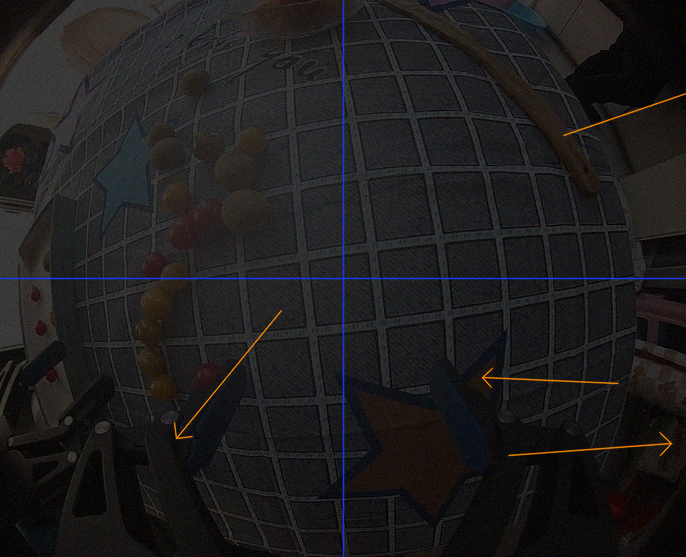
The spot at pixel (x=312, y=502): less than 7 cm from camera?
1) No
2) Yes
1)
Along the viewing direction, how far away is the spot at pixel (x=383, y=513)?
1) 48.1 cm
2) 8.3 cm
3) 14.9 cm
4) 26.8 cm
3)
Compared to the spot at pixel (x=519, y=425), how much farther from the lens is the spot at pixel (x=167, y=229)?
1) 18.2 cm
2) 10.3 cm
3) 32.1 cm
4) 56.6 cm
2)
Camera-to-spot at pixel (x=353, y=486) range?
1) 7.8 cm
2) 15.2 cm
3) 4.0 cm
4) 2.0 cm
2)
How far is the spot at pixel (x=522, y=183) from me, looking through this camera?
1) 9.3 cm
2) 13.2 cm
2)
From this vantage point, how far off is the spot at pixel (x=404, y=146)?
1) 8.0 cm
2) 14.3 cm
2)
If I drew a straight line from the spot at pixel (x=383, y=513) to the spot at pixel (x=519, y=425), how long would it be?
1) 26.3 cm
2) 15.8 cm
2)
